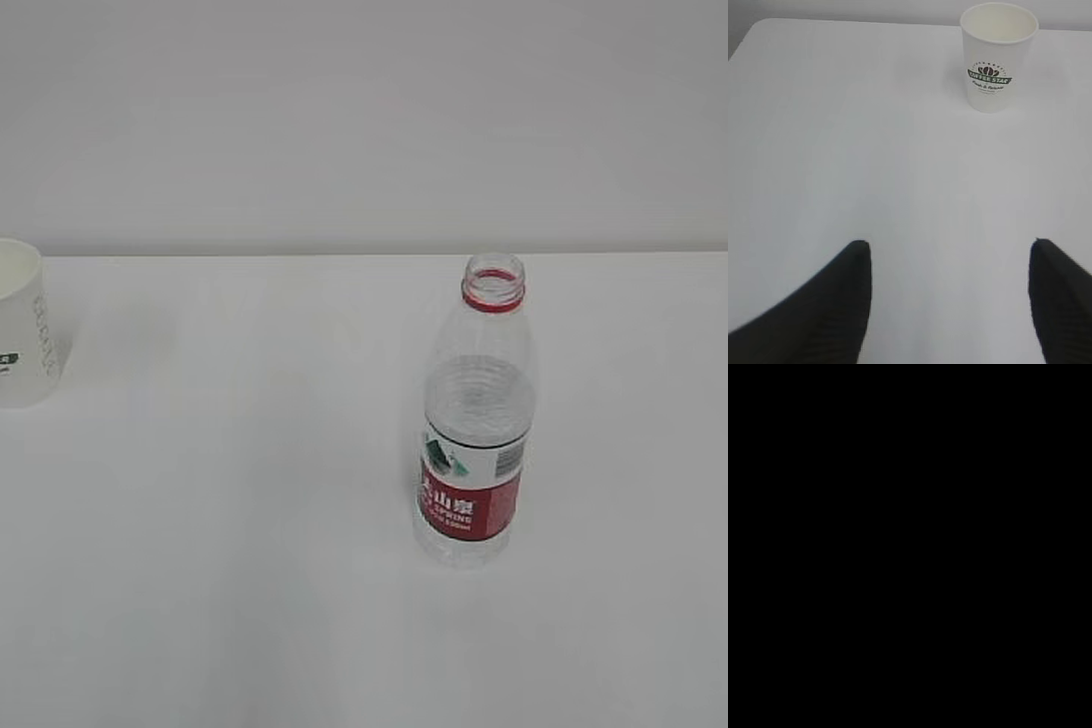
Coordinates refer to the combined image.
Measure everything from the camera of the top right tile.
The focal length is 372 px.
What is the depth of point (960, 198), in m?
0.415
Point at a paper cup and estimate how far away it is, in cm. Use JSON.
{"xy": [998, 57], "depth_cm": 42.8}
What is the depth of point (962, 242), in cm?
38.1
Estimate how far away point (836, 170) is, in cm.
43.6
